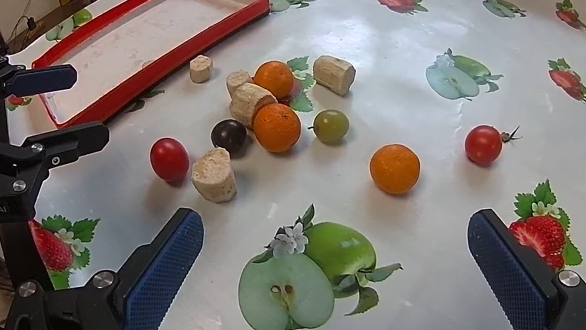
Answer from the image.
Which half, top or bottom, does the red-rimmed tray @ (134,43) occupy after the frame is given a three-quarter turn clockwise?
[A] top [B] bottom
[B]
The orange @ (393,168) gets reached by a sideways scan starting at the image centre if the scan goes which way, right or left?
[A] left [B] right
[B]
